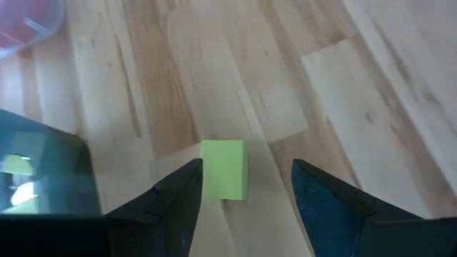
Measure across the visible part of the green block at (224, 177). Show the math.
Physical size ≈ 3.6 cm
Edges: (224, 140), (224, 198)
Size in the image = 198 − 140 = 58 px
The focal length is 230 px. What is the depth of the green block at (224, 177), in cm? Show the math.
Depth = focal length × physical size ÷ size in the image = 230 × 3.6 ÷ 58 = 14.3 cm
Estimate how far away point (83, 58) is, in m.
0.214
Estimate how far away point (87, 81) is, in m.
0.207
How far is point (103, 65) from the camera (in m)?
0.207
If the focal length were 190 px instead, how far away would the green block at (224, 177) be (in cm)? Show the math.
Depth = focal length × physical size ÷ size in the image = 190 × 3.6 ÷ 58 = 11.8 cm
